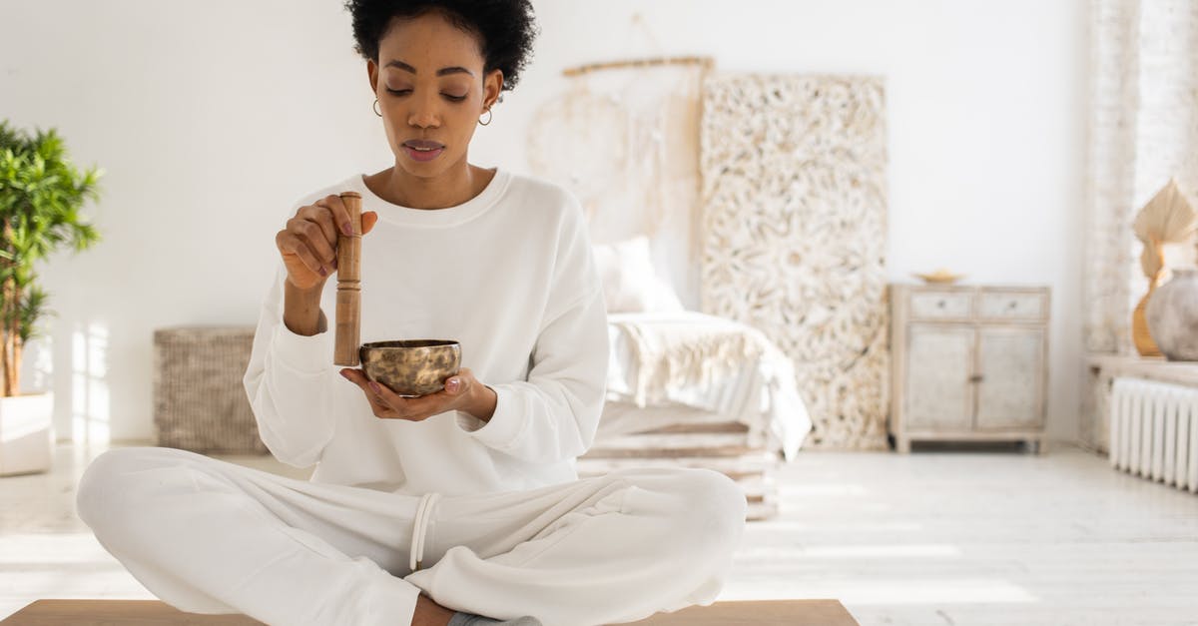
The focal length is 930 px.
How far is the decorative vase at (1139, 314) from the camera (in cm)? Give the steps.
Endpoints: (1152, 277), (1154, 357)
Real span ≈ 38.2 cm
Apparent span = √((1154 − 1152)² + (357 − 277)²) = 80 px
Depth = focal length × real span / apparent span = 930 × 38.2 / 80 = 444.1 cm
